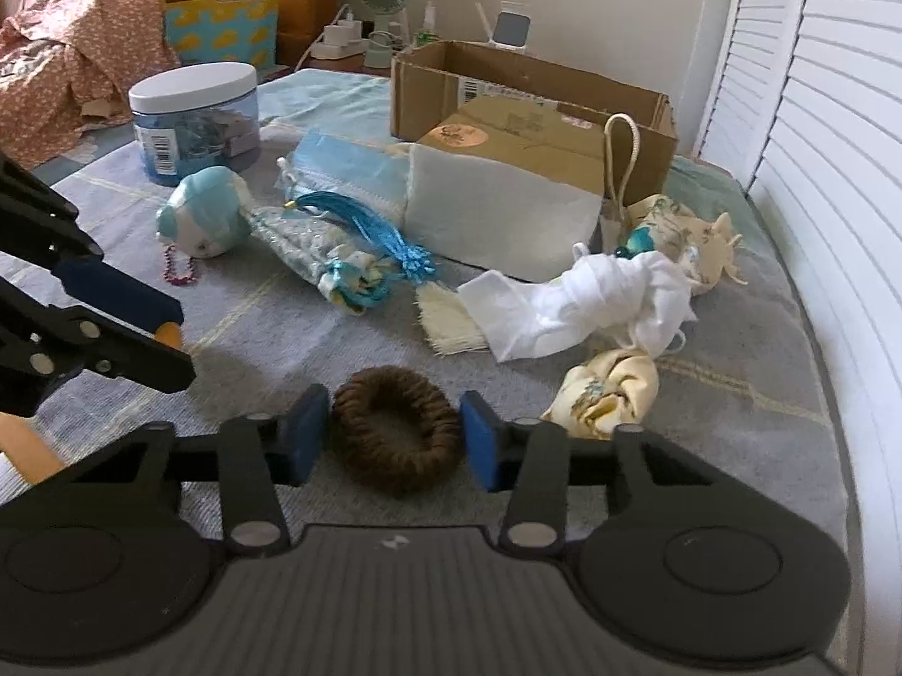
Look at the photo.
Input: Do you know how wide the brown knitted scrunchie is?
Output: 4.0 cm
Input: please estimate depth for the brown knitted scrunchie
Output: 13.5 cm
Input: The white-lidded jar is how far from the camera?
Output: 28.1 cm
